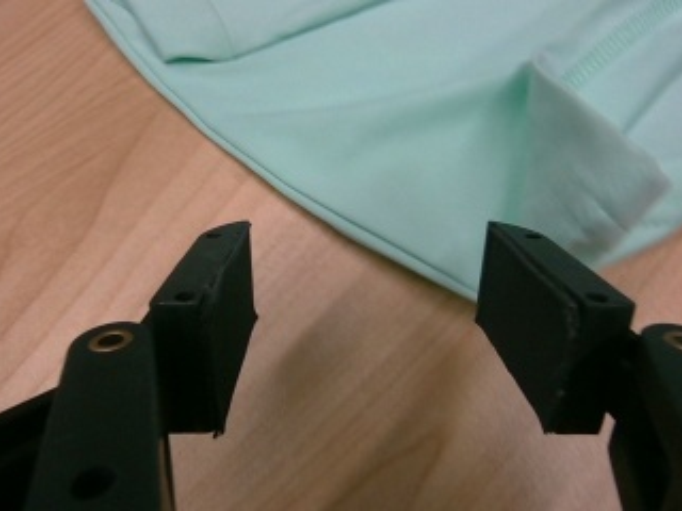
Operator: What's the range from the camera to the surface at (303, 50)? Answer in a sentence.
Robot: It's about 0.163m away.
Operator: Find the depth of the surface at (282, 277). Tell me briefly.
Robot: Roughly 0.129m.
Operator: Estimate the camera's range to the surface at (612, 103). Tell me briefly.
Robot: Roughly 0.132m.
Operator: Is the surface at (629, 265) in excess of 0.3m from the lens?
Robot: No.
